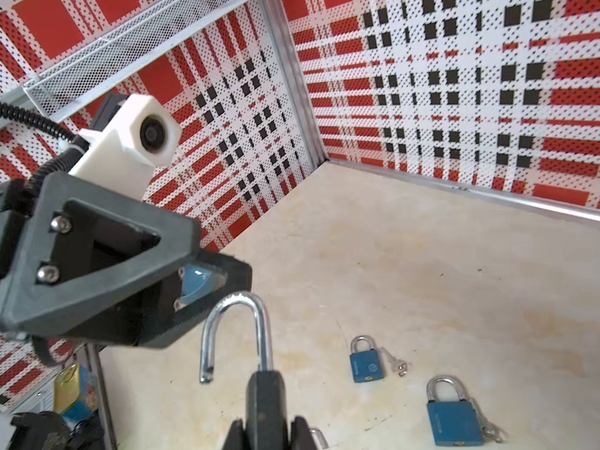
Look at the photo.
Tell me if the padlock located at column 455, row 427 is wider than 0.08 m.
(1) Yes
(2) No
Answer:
(2) No
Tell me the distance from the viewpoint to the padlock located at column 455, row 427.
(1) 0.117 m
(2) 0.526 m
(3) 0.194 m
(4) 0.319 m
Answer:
(4) 0.319 m
